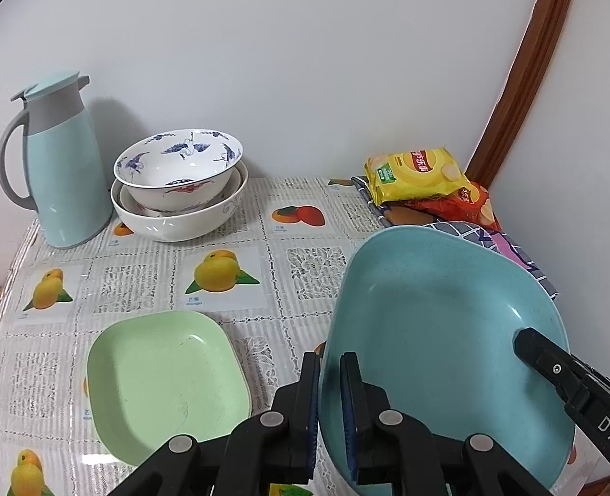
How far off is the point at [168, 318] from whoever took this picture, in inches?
10.3
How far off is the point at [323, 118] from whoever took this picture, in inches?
19.7
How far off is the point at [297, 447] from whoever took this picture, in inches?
2.5
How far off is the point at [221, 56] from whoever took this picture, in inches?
14.8
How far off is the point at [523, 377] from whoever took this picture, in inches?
4.9
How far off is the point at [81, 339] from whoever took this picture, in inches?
9.7
